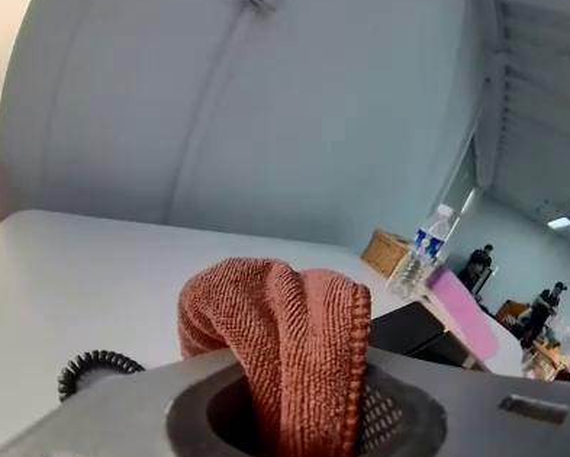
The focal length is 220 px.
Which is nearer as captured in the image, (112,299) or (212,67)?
(112,299)

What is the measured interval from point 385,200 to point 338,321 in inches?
42.91

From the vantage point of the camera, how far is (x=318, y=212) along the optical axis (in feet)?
2.474

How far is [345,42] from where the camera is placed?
48.0 centimetres

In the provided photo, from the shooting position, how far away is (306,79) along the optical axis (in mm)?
485

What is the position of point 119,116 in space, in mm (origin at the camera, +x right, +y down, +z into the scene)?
(-293, -196, 315)

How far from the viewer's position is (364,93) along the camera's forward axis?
1.993ft

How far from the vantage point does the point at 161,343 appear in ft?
0.578

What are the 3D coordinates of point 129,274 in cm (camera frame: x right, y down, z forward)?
(-18.6, 5.4, 23.1)

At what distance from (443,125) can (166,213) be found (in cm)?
147.5

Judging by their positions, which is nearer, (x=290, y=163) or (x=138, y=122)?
(x=138, y=122)

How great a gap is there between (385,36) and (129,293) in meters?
0.902

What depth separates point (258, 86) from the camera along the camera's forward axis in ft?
1.429

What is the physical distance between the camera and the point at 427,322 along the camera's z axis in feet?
0.606

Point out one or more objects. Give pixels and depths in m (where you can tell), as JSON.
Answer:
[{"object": "cloth", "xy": [296, 357]}, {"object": "phone", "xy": [430, 334], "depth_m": 0.170}]

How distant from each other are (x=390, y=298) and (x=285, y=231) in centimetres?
37.5

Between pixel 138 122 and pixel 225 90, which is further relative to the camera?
pixel 225 90

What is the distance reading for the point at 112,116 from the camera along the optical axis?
308 mm
